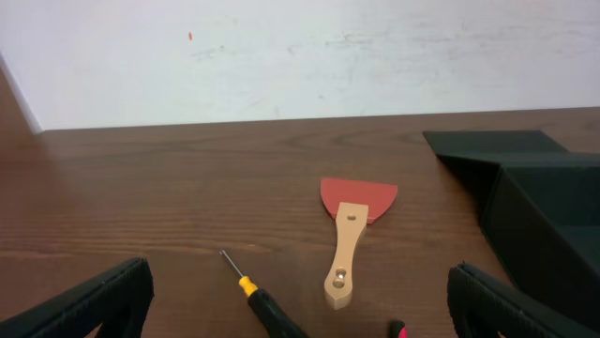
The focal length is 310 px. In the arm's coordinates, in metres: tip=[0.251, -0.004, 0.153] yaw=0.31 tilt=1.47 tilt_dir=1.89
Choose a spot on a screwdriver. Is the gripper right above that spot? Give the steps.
Screwdriver: pixel (276, 322)
Spot straight below the gripper: below the picture
Offset right in the picture ~ -0.027 m
Offset up in the picture ~ 0.077 m
Picture right, in the arm's axes = (cos(yaw), sin(yaw)) = (cos(0.31), sin(0.31)) = (0.952, 0.305)
Picture up, in the arm's axes = (-sin(yaw), cos(yaw)) = (-0.305, 0.952)
Move = offset right * picture right + offset up * picture up = -0.027 * (0.952, 0.305) + 0.077 * (-0.305, 0.952) = (-0.049, 0.065) m
Target = tip + move = (0.251, -0.004) + (-0.049, 0.065) = (0.202, 0.061) m
Distance to move = sqrt((-0.049)**2 + 0.065**2) = 0.081 m
Lined up (within 0.02 m)? 0.081 >= 0.02, so no
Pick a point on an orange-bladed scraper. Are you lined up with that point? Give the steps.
Orange-bladed scraper: pixel (357, 200)
Spot straight below the gripper: below the picture
Offset right in the picture ~ 0.059 m
Offset up in the picture ~ 0.228 m
Picture right, in the arm's axes = (cos(yaw), sin(yaw)) = (cos(0.31), sin(0.31)) = (0.952, 0.305)
Picture up, in the arm's axes = (-sin(yaw), cos(yaw)) = (-0.305, 0.952)
Move = offset right * picture right + offset up * picture up = 0.059 * (0.952, 0.305) + 0.228 * (-0.305, 0.952) = (-0.013, 0.235) m
Target = tip + move = (0.251, -0.004) + (-0.013, 0.235) = (0.238, 0.231) m
Distance to move = sqrt((-0.013)**2 + 0.235**2) = 0.235 m
Lined up (within 0.02 m)? 0.235 >= 0.02, so no
